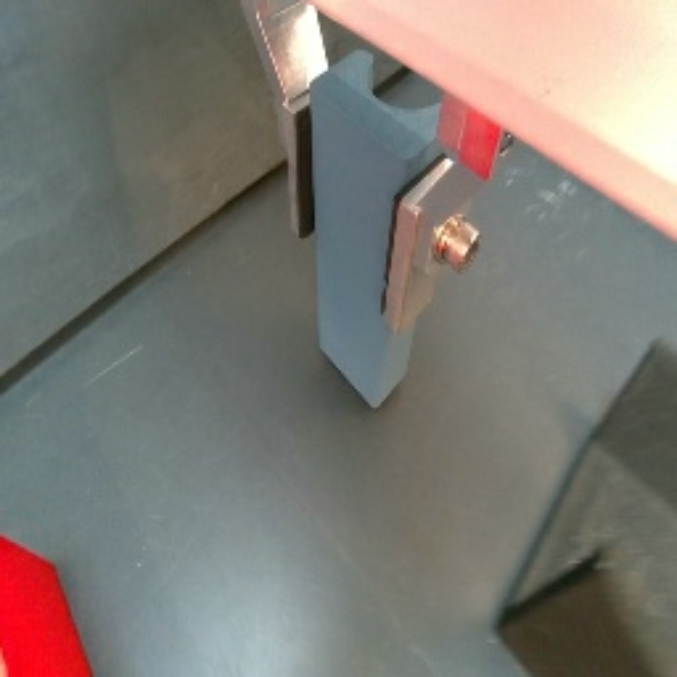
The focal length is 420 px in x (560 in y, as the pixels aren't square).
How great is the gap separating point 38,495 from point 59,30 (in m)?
0.163

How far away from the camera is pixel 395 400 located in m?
0.195

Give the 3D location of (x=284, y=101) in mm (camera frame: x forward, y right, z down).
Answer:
(130, -15, -56)

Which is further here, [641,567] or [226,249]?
[226,249]

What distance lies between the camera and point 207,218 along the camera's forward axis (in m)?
0.239

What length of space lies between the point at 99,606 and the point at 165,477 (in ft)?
0.139

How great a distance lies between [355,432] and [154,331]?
111mm

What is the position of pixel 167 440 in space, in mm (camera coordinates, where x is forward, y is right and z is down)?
(187, -74, 34)

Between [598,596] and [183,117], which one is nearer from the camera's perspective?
[598,596]

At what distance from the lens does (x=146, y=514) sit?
6.77 inches

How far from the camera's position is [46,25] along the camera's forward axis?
19.4 centimetres

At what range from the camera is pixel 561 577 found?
0.363 ft

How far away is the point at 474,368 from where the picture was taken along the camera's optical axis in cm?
20.3

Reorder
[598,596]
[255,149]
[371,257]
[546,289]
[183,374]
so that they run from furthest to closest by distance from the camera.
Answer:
[255,149]
[546,289]
[183,374]
[371,257]
[598,596]

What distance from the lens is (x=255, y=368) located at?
0.203m

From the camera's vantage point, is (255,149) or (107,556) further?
(255,149)

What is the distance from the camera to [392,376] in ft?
0.587

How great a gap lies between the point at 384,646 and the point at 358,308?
0.309ft

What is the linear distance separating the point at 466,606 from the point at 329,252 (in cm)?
11.4

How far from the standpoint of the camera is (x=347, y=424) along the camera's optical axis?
0.624ft

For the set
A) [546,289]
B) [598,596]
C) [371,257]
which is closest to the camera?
[598,596]

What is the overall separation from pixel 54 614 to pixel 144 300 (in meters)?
0.119

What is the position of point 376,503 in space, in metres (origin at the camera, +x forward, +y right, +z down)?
(0.174, 0.019, 0.051)
